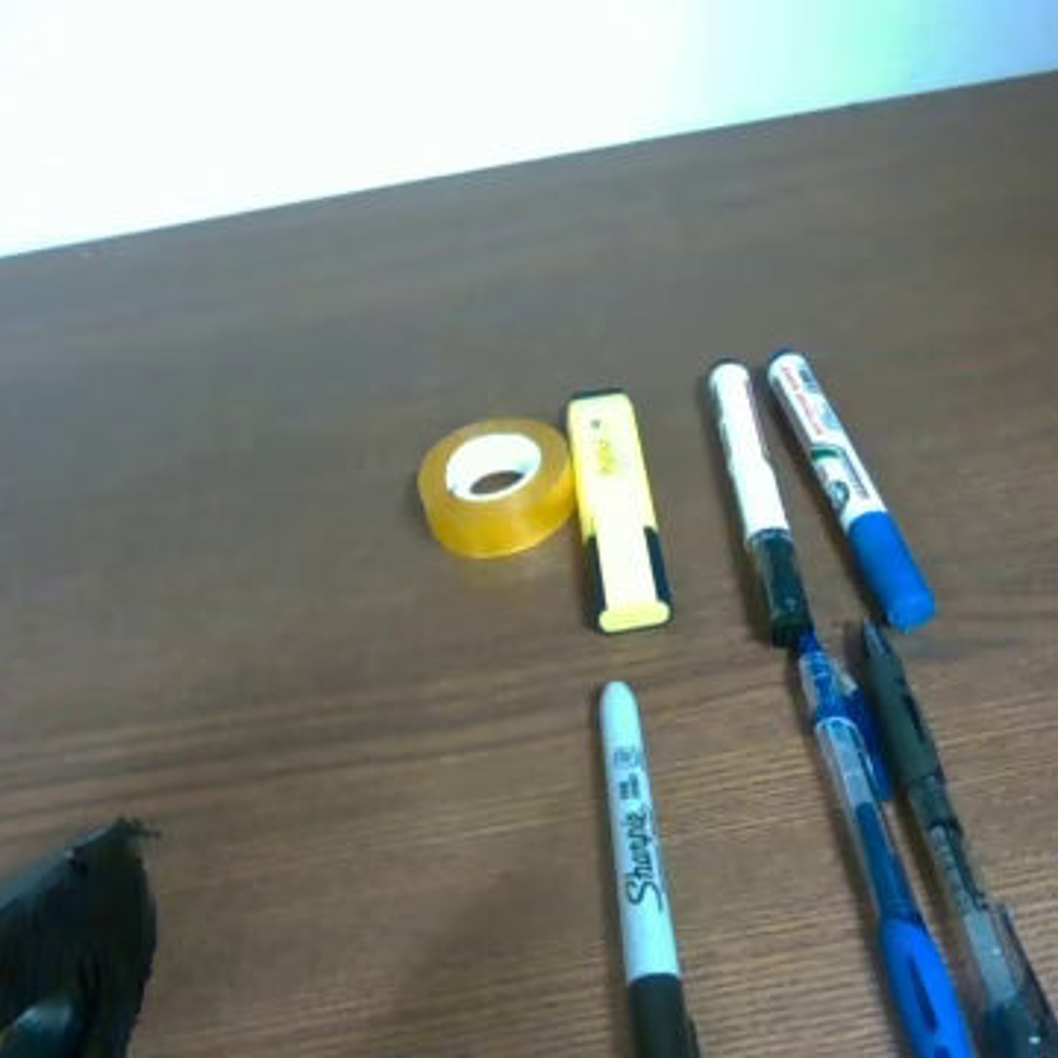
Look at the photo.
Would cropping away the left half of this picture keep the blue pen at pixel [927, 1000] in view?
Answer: Yes
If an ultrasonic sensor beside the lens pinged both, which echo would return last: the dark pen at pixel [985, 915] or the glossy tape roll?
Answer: The glossy tape roll
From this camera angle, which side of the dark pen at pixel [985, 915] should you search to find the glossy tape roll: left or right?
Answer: Left
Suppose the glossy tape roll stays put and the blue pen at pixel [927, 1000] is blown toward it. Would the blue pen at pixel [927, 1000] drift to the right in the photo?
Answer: No
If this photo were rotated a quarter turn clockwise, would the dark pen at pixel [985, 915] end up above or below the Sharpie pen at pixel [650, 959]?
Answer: Below
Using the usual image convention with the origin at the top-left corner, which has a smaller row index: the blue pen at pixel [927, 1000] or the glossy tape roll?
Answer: The glossy tape roll
